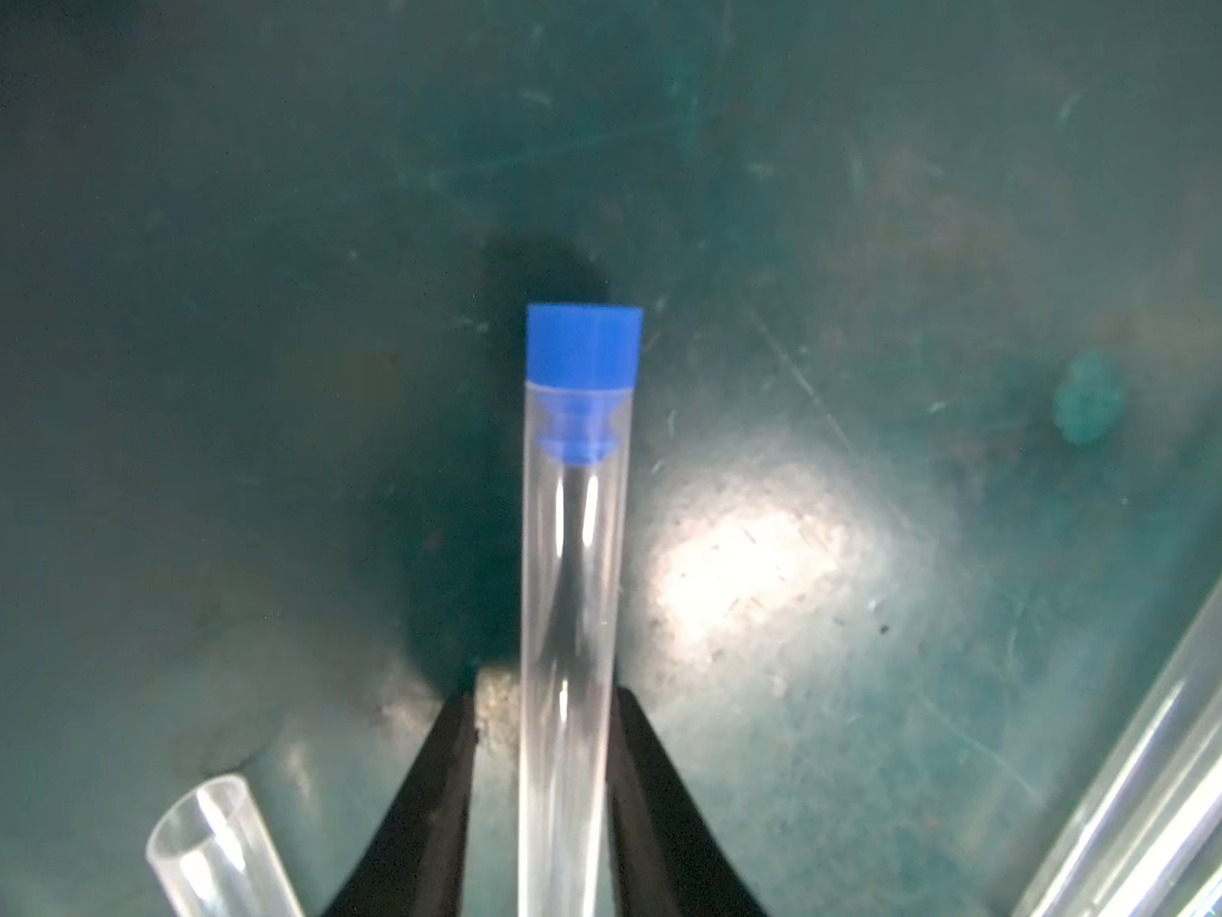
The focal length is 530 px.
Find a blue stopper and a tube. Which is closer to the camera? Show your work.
Blue stopper: pixel (583, 340), depth ~ 6.9 cm
Tube: pixel (210, 852), depth ~ 9.4 cm
Compare the depths: 6.9 < 9.4
Closer to the camera: blue stopper
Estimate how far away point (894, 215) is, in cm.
7.5
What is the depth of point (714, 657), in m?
0.09
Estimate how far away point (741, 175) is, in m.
0.07
